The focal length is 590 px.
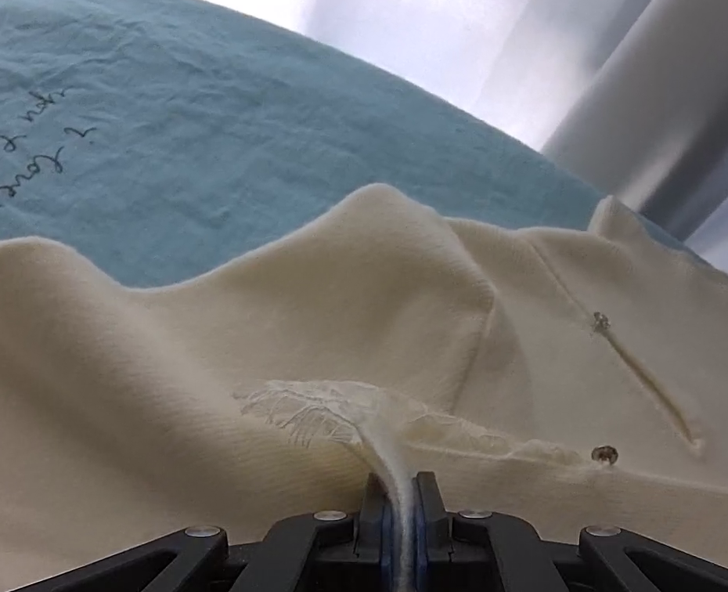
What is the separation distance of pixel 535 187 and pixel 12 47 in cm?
30.3

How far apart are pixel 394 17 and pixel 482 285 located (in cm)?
23.6

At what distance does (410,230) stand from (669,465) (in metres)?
0.137

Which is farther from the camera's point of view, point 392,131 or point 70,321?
point 392,131

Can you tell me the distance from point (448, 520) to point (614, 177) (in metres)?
0.329

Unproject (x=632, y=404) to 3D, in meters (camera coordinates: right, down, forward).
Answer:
(0.108, 0.042, 0.213)

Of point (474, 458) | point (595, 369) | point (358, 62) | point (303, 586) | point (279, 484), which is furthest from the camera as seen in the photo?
point (358, 62)

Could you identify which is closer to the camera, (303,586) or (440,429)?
(303,586)

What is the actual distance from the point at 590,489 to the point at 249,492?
102mm

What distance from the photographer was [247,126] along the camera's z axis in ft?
0.864

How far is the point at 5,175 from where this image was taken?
20.8 centimetres

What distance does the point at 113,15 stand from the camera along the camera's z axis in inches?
11.76

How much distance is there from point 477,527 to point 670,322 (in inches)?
8.03

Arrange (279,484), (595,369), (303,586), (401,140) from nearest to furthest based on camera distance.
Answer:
(303,586) → (279,484) → (595,369) → (401,140)

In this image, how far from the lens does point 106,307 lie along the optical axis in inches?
5.96

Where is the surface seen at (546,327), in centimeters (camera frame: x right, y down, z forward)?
(7.2, 1.2, 22.3)

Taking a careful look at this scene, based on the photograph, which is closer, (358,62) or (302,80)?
(302,80)

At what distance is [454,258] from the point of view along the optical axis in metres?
0.202

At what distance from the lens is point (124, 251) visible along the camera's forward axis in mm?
200

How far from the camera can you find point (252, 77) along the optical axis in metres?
0.287

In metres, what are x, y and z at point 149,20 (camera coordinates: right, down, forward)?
(-0.128, -0.165, 0.303)

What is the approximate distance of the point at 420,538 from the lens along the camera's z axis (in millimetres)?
104

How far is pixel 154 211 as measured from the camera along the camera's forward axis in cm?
21.6
